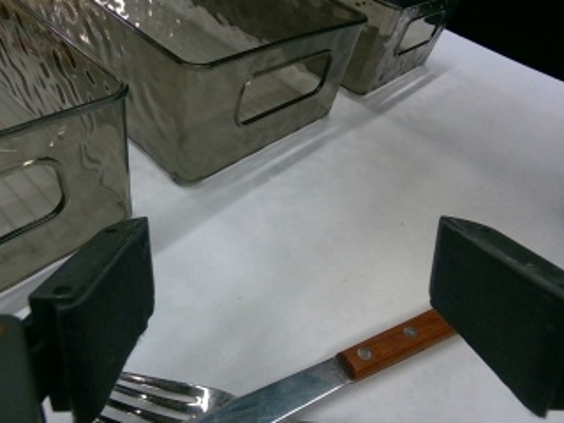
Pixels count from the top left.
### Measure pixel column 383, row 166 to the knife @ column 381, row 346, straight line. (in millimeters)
roughly 146 millimeters

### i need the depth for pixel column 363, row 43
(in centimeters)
31.1 centimeters or so.

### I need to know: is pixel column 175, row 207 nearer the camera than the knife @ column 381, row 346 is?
no

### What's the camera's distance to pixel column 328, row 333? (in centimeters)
18.0 centimeters, roughly.

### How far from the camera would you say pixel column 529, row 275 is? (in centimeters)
Depth: 7.2 centimeters.

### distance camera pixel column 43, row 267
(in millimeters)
Approximately 164 millimeters.

